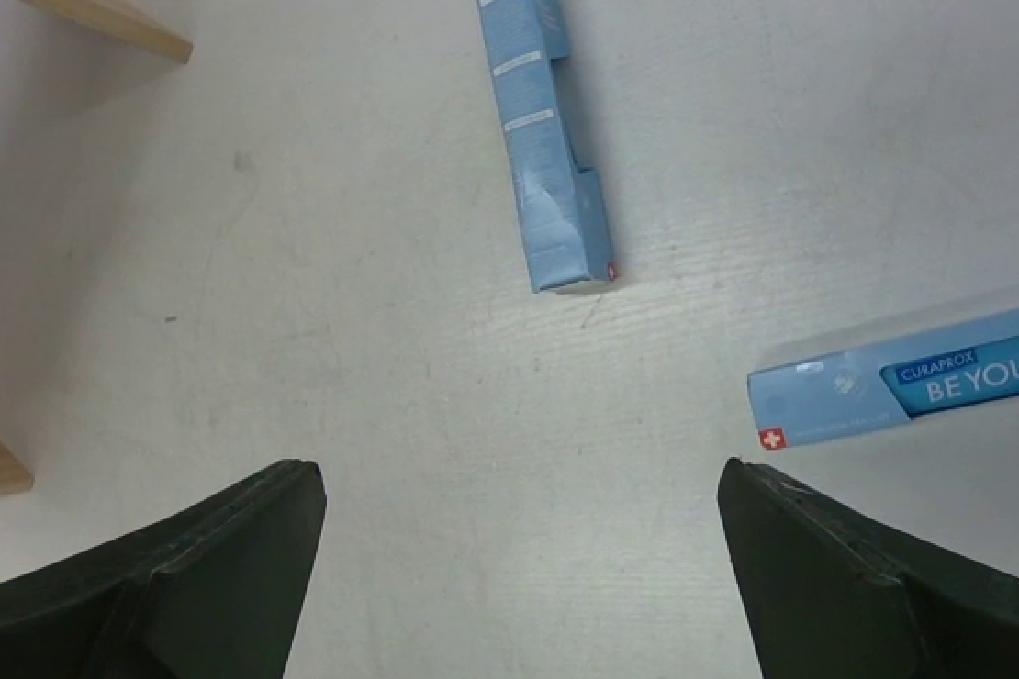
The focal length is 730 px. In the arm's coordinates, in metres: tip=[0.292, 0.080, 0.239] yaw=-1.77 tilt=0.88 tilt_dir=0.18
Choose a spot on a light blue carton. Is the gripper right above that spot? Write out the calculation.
Light blue carton: pixel (557, 195)
Where the gripper would land: (709, 377)
Offset right in the image ~ -0.069 m
Offset up in the image ~ 0.091 m
Image right, in the arm's axes = (cos(yaw), sin(yaw)) = (cos(-1.77), sin(-1.77)) = (-0.198, -0.980)
Image up, in the arm's axes = (-sin(yaw), cos(yaw)) = (0.980, -0.198)
Move = offset right * image right + offset up * image up = -0.069 * (-0.198, -0.980) + 0.091 * (0.980, -0.198) = (0.103, 0.050) m
Goal = tip + move = (0.292, 0.080) + (0.103, 0.050) = (0.395, 0.130) m
Distance to move = sqrt(0.103**2 + 0.050**2) = 0.114 m
Lined up (within 0.02 m)? 0.114 >= 0.02, so no
